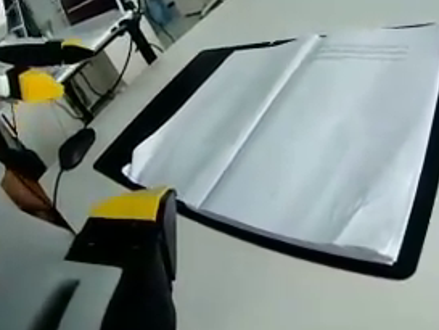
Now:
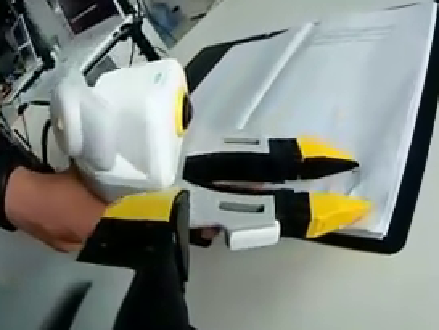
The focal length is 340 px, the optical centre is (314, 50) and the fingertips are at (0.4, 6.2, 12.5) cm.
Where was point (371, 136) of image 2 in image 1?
[380, 157]
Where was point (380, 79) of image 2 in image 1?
[390, 99]
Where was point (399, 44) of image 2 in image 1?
[410, 65]
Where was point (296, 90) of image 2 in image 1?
[303, 104]
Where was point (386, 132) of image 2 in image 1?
[396, 155]
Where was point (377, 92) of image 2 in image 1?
[386, 112]
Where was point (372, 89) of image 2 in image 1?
[381, 109]
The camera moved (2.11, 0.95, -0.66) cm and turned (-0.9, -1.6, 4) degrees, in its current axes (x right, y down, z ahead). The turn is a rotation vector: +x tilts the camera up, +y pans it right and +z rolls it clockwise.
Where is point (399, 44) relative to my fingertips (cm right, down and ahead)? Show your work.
Match in image 1: (410, 65)
Lens distortion: small
With the camera's turn undone = (410, 65) rotated by (0.9, 1.6, -4) degrees = (421, 53)
Parallax in x = 421 - 399 = 22 px
Pixels from centre = 421 - 314 = 107 px
Depth = (focal length * move right - pixels from centre * move ahead) / parallax = (340 * 2.11 - 107 * (-0.66)) / 22 = (717.4 - (-70.62)) / 22 = 788.02 / 22 = 35.8 cm
Right of the camera ~ 9.2 cm
Down from the camera ~ -0.7 cm
Offset = (right, down, depth) - fingertips = (9.2, -0.7, 35.8) - (0.4, 6.2, 12.5) = (8.8, -6.9, 23.3) cm
If I closed now, would that point be between the fingertips? no
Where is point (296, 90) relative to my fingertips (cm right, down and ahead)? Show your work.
Match in image 1: (303, 104)
Lens distortion: small
With the camera's turn undone = (303, 104) rotated by (0.9, 1.6, -4) degrees = (316, 99)
Parallax in x = 316 - 296 = 20 px
Pixels from centre = 316 - 314 = 2 px
Depth = (focal length * move right - pixels from centre * move ahead) / parallax = (340 * 2.11 - 2 * (-0.66)) / 20 = (717.4 - (-1.32)) / 20 = 718.72 / 20 = 35.9 cm
Right of the camera = (x - centre x) * depth / focal length = (296 - 314) * 35.9 / 340 = -1.9 cm
Down from the camera = (y - centre y) * depth / focal length = (90 - 50) * 35.9 / 340 = 4.2 cm
Offset = (right, down, depth) - fingertips = (-1.9, 4.2, 35.9) - (0.4, 6.2, 12.5) = (-2.3, -2.0, 23.4) cm
If I closed now, would that point be between the fingertips? no
